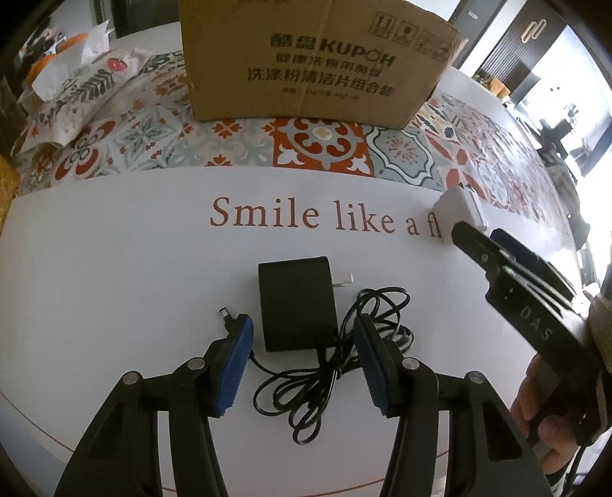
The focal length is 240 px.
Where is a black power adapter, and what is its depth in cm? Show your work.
Position in the image: (297, 304)
Edges: (292, 260), (302, 349)
Apparent size = √((302 − 292)² + (349 − 260)²) = 90 px
True size ≈ 5.1 cm
Distance from the camera = focal length × true size / apparent size = 240 × 5.1 / 90 = 13.6 cm
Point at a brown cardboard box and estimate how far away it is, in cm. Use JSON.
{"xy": [318, 61], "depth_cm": 13.9}
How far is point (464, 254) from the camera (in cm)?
19.5
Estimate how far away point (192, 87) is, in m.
0.14
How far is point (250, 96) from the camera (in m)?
0.17
